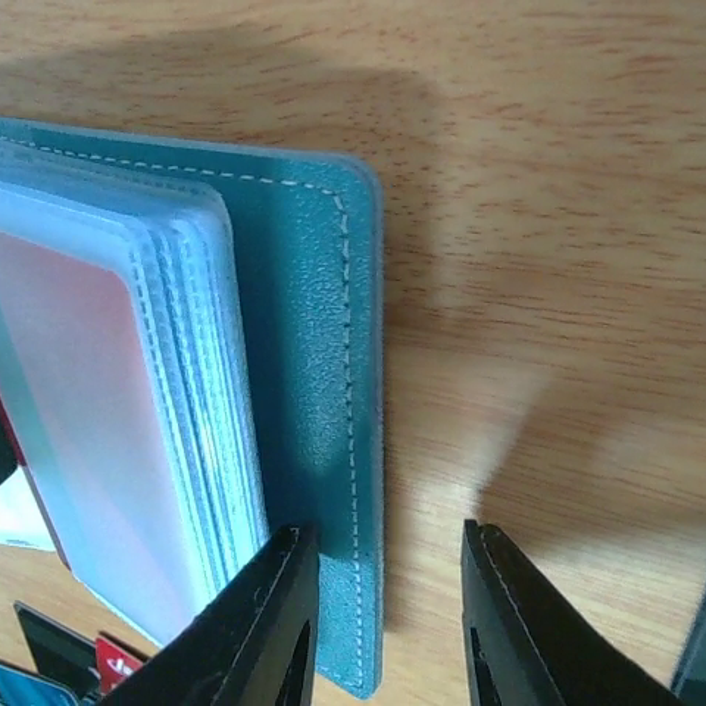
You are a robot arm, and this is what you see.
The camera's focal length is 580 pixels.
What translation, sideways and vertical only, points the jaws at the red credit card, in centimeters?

Left by 8.4 cm, then down by 9.3 cm

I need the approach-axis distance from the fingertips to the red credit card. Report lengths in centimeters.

4.6 cm

